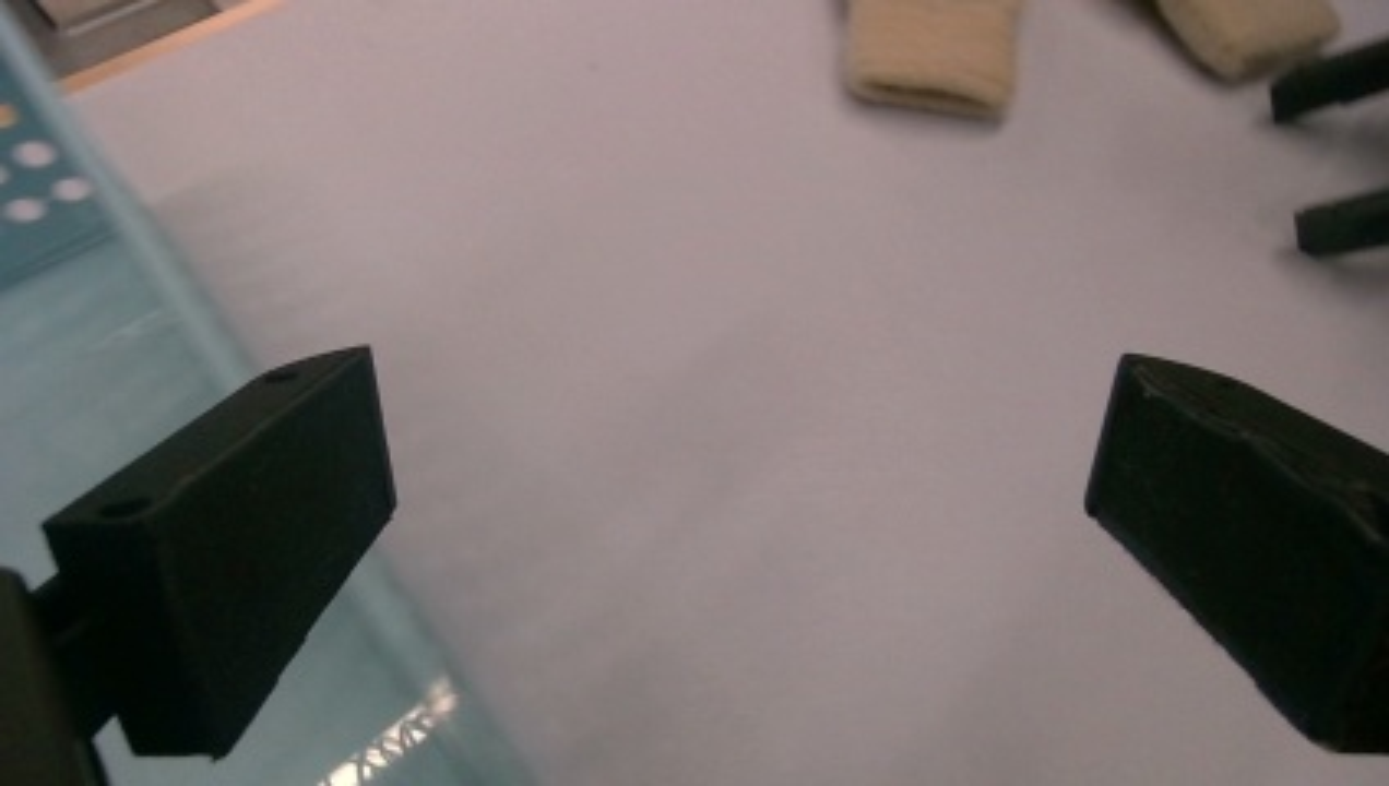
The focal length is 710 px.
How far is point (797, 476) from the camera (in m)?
0.229
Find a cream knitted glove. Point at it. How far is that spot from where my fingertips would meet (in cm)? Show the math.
Where the fingertips would meet: at (758, 406), depth ≈ 11.2 cm
Cream knitted glove: at (932, 47), depth ≈ 29.5 cm
Ahead = object depth − fingertip depth = 29.5 − 11.2 = 18.3 cm
Right of the fingertips ≈ 8.9 cm
Down from the fingertips ≈ -14.7 cm
Straight-line distance = √(ahead² + right² + down²) = √(18.3² + 8.9² + (-14.7)²) = 25.1 cm
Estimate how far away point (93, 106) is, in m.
0.292
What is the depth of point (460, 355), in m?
0.245
